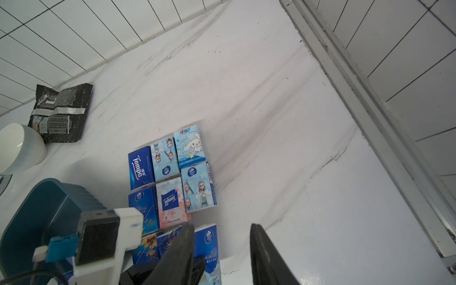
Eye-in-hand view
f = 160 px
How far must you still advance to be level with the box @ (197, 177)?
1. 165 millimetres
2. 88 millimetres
1
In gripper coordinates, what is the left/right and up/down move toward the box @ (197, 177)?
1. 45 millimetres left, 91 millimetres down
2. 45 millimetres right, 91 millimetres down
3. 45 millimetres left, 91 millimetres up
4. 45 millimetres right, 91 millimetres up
1
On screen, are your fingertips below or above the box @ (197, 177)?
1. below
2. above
1
